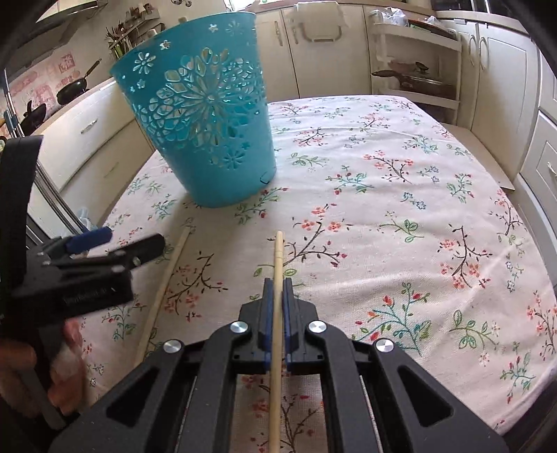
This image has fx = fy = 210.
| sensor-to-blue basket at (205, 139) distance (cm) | 13.9 |
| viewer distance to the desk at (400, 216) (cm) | 14.7 |
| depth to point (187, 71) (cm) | 9.5 |
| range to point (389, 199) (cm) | 16.0 |
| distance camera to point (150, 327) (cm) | 12.7 |
